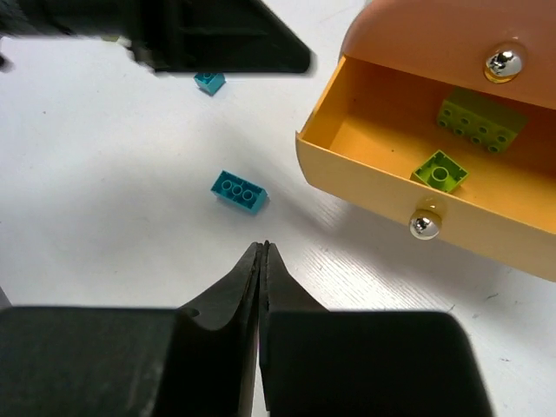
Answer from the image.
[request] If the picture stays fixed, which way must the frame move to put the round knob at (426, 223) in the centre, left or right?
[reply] right
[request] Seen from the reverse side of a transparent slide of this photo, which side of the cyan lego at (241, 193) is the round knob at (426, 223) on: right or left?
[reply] left
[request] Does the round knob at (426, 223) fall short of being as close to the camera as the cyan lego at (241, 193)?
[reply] no
